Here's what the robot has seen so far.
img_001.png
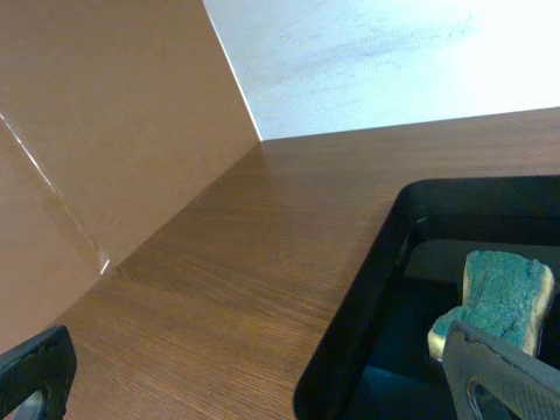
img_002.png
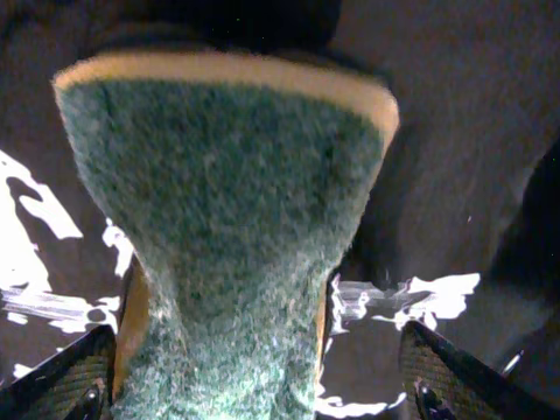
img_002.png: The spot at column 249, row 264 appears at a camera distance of 6.5 centimetres.
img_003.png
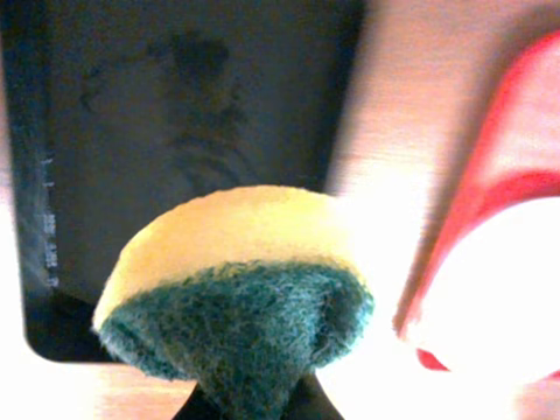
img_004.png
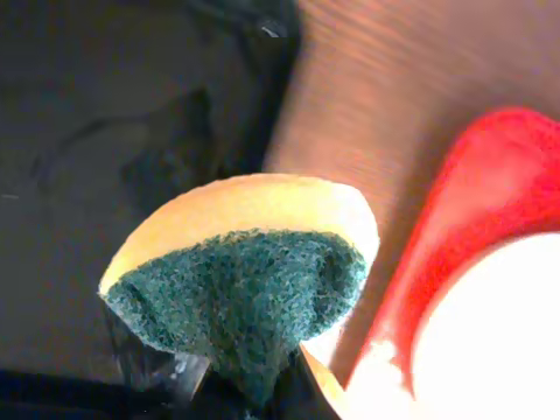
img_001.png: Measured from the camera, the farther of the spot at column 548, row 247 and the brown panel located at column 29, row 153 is the brown panel located at column 29, row 153.
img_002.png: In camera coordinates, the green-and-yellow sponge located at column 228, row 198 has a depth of 5.8 centimetres.
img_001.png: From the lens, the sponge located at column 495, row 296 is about 25.4 centimetres away.
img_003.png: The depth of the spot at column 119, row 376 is 31.2 centimetres.
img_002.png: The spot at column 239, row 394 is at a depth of 7.9 centimetres.
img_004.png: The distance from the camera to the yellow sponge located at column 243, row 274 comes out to 7.3 centimetres.
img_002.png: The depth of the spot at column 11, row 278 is 10.1 centimetres.
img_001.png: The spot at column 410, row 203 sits 38.6 centimetres from the camera.
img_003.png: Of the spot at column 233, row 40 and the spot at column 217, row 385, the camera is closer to the spot at column 217, row 385.
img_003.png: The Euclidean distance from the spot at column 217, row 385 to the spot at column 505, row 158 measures 29.6 centimetres.
